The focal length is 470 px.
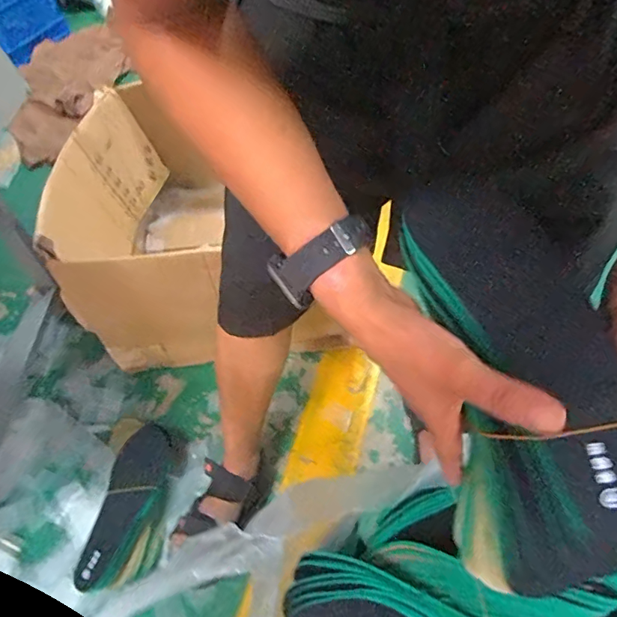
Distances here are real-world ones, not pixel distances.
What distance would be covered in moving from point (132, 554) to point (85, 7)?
7.807ft

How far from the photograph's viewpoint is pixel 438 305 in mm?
309

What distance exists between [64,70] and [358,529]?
6.327 ft

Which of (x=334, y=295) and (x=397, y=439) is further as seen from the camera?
(x=397, y=439)

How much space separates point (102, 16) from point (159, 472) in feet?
7.308

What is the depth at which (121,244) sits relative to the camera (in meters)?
1.152

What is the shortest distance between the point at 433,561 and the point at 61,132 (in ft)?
5.502

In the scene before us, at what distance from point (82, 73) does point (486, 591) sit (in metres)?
2.075

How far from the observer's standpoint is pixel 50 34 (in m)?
1.946

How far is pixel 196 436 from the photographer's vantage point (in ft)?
2.938

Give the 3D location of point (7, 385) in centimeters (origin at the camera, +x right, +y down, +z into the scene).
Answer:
(-58.7, 15.1, 91.3)

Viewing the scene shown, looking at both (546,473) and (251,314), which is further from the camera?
(251,314)

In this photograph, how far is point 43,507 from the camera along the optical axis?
2.700 ft

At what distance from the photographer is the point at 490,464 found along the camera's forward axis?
30.5 centimetres

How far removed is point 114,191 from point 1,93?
0.460m

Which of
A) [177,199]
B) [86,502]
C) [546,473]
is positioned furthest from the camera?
[177,199]

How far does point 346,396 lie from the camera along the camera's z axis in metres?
0.953

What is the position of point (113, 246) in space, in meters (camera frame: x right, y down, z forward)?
(-0.468, -0.148, 1.121)

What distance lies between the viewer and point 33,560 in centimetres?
76.4

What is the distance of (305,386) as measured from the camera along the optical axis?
0.958 metres

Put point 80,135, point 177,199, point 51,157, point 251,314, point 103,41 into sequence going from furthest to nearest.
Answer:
point 103,41, point 51,157, point 177,199, point 80,135, point 251,314

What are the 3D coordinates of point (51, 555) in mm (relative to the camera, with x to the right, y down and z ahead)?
(-424, 407, 770)

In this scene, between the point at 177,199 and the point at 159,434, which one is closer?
the point at 159,434
